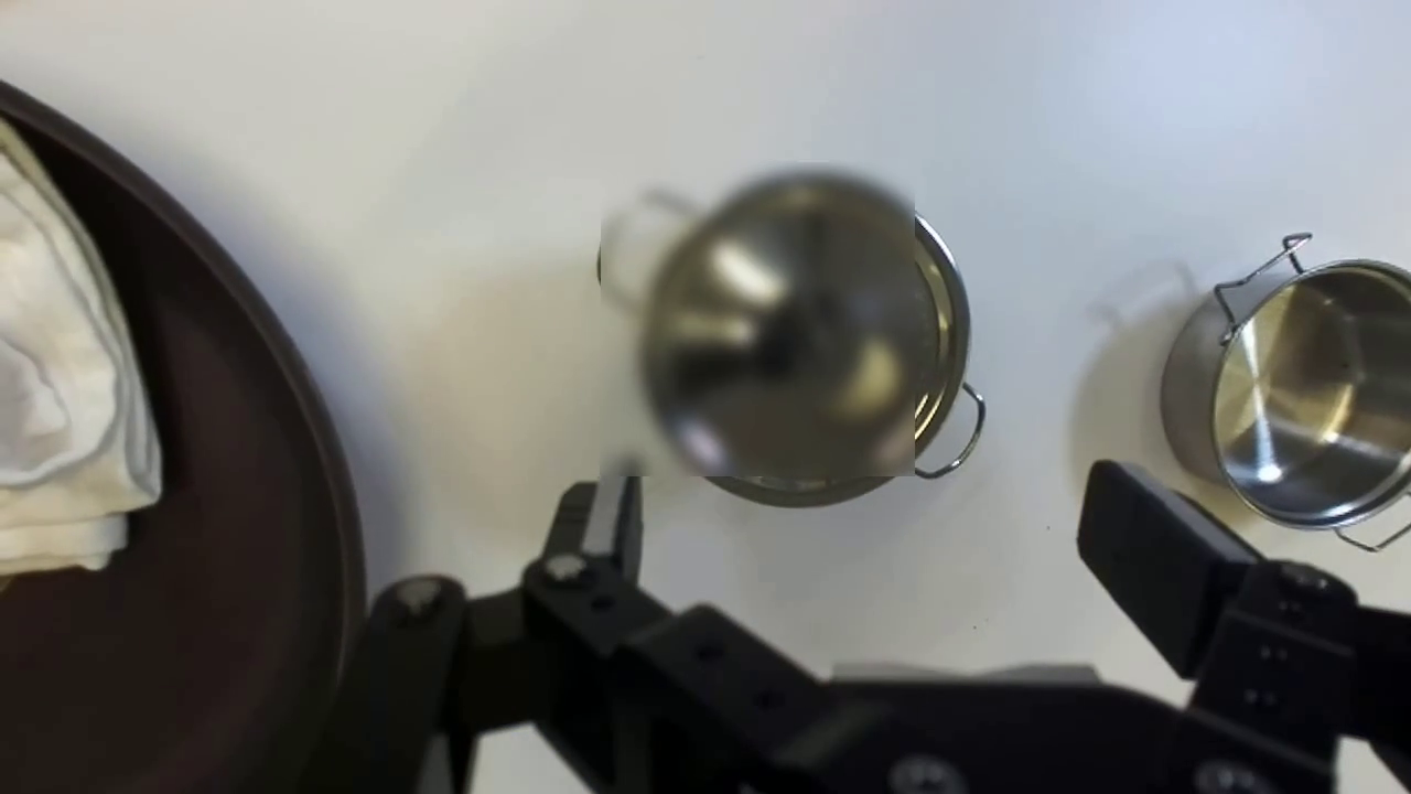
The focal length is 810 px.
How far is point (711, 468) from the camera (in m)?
0.237
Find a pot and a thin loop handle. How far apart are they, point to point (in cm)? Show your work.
Pot: pixel (1285, 378), depth ~ 31.5 cm
Thin loop handle: pixel (938, 472), depth ~ 32.0 cm
Offset across the image ~ 13.9 cm
Depth offset = 32.0 - 31.5 = 0.5 cm
Distance = sqrt(offset across the image**2 + depth offset**2) = sqrt(13.9**2 + 0.5**2) = 13.9 cm
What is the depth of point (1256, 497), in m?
0.307
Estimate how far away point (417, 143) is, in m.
0.281
